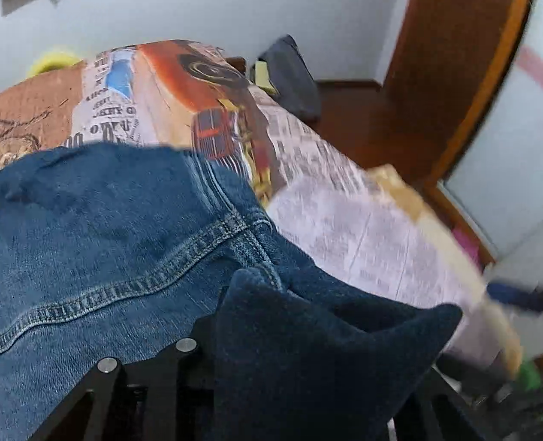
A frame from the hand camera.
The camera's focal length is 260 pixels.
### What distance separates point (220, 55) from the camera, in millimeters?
533 mm.

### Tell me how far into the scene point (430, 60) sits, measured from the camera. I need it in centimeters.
125.9 cm.

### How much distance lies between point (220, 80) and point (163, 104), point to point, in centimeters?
14.7 cm.

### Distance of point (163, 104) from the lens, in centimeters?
34.8 cm.

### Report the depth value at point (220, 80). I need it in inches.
17.5 in.

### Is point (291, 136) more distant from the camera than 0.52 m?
No.

